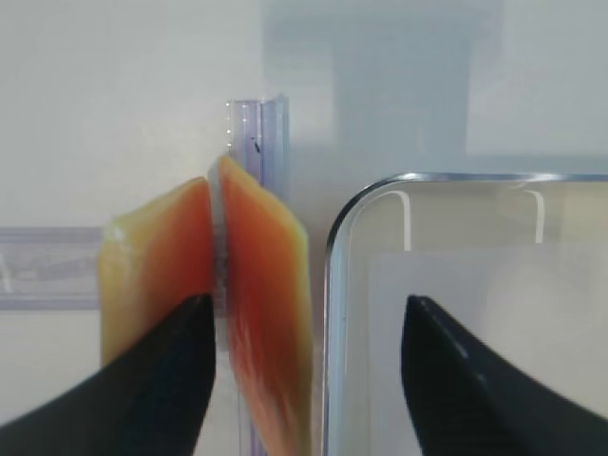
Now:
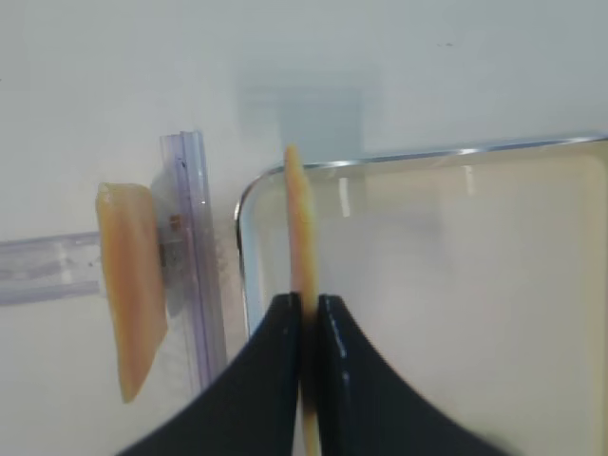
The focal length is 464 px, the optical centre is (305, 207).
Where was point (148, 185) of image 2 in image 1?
[205, 173]
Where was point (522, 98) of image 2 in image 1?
out of view
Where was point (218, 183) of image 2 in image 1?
[304, 181]
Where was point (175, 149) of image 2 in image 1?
[248, 123]
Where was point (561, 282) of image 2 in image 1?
out of view
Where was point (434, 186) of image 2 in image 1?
out of view
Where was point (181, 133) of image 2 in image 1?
[260, 101]
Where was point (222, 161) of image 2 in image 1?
[315, 148]
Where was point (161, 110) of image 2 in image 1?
[234, 63]
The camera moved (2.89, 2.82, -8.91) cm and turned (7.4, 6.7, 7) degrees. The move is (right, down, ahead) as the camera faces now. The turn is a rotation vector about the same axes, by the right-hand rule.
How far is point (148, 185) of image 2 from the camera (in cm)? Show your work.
Same point in image 1: (205, 173)
Lens distortion: small
Corrected for the turn = (205, 173) rotated by (-7.4, -6.7, -7) degrees = (147, 249)
Parallax in y = 249 − 185 = 64 px
Pixels from centre = 249 − 207 = 42 px
Depth = (focal length × move down − pixels from centre × move ahead) / parallax = (464 × 2.82 − 42 × (-8.91)) / 64 = (1308.48 − (-374.22)) / 64 = 1682.7 / 64 = 26.3 cm
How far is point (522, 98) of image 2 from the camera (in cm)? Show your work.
Same point in image 1: out of view, so can't triangulate
Depth ≈ 29.0 cm
